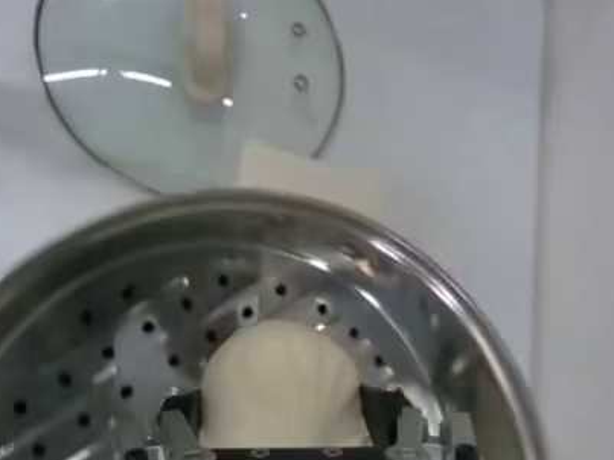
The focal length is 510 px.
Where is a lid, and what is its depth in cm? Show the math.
Location: (137, 47)
Edge pixels: (49, 95), (342, 95)
Size in pixels = 342 - 49 = 293 px
True size ≈ 26.5 cm
Distance from the camera = focal length × true size / size in pixels = 510 × 26.5 / 293 = 46.1 cm
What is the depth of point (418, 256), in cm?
24.4
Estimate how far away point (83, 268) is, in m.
0.241
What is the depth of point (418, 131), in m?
0.491
